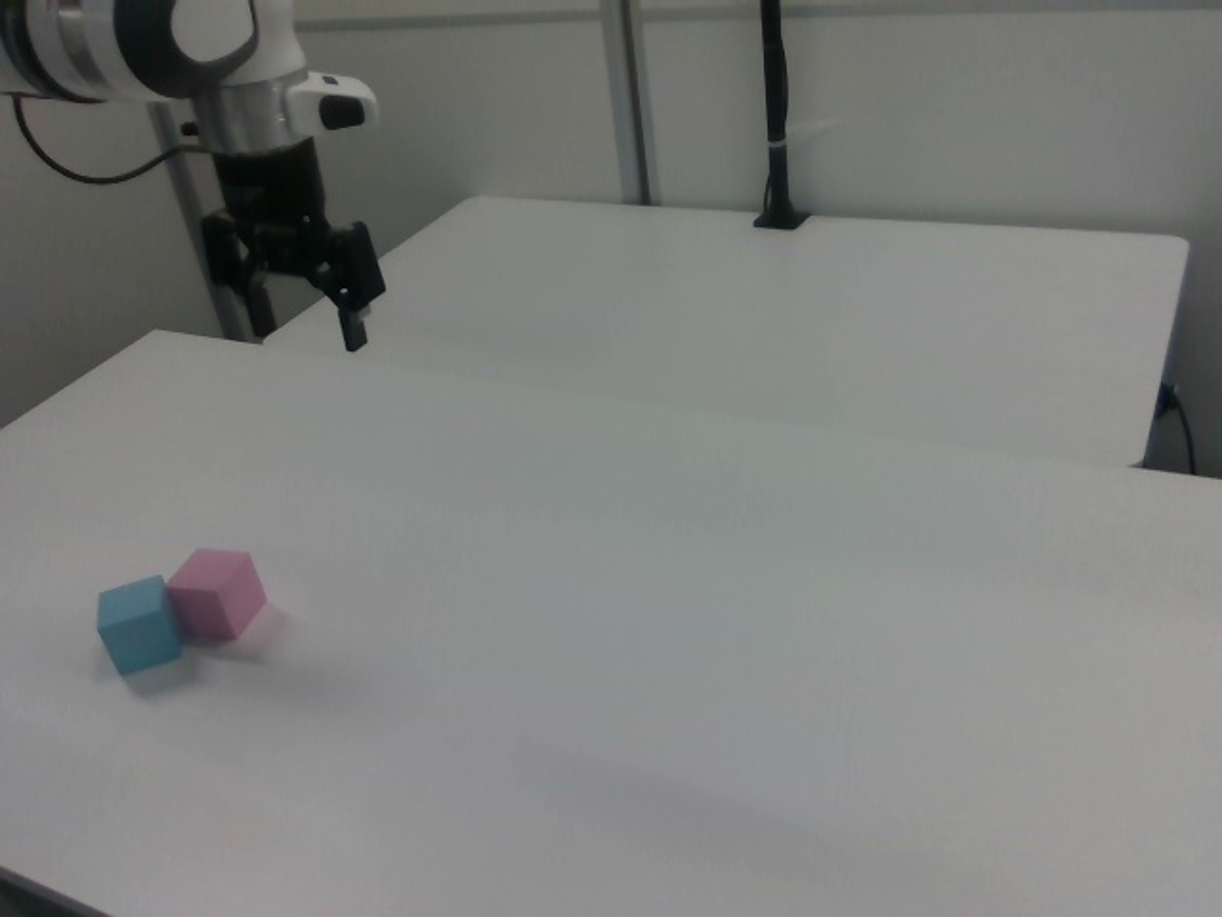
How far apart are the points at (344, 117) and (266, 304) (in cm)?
19.1
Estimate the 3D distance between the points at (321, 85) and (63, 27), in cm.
18.2
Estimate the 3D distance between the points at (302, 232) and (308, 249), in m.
0.01
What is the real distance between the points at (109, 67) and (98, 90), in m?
0.04
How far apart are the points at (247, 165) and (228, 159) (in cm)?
2.6
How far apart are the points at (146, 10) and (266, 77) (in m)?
0.12
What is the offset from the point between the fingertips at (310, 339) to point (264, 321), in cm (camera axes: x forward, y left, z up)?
1.0, 4.1, 1.5
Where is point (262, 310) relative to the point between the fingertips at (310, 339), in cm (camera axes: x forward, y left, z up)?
0.6, 4.1, 2.4
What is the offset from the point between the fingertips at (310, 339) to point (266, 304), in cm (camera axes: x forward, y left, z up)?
0.9, 3.9, 3.0
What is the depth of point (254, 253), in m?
0.91
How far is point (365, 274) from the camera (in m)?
0.91
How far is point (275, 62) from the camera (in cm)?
81.4
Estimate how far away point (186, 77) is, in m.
0.73
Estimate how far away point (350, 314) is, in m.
0.92
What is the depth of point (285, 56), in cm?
82.0
